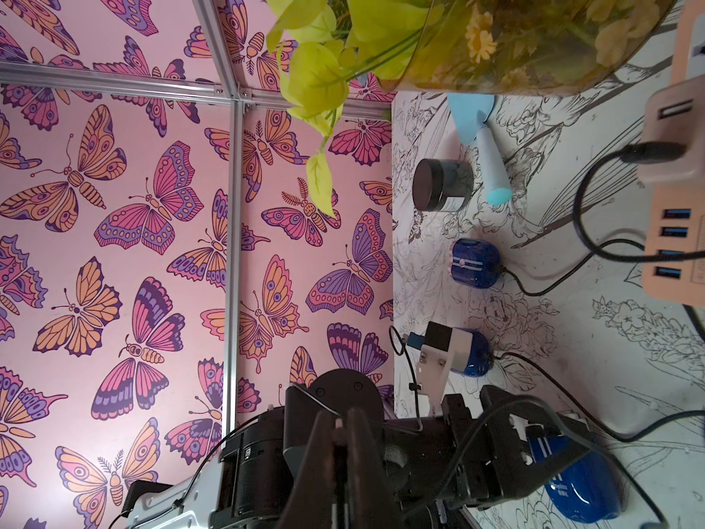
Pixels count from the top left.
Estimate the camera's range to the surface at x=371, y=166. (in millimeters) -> I'd estimate 826 mm.
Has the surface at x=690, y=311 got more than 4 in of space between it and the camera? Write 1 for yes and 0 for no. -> 1
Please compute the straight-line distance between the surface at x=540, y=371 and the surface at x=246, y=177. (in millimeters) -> Just about 719 mm.
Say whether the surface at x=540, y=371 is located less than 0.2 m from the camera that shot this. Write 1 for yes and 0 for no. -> 0
